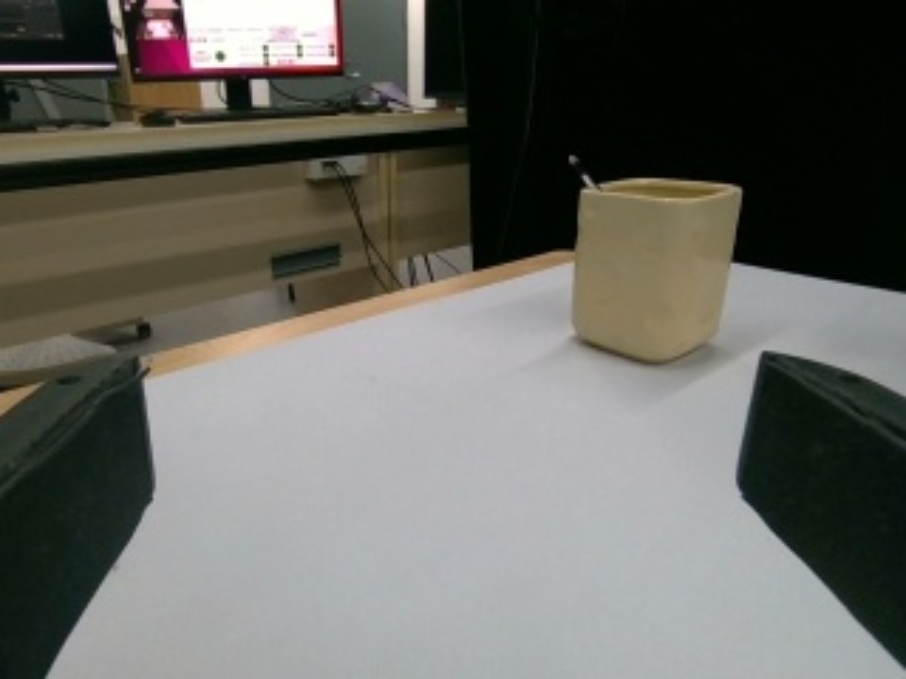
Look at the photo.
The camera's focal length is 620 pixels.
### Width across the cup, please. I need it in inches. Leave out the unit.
3.9

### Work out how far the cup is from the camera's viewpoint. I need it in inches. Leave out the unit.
15.0

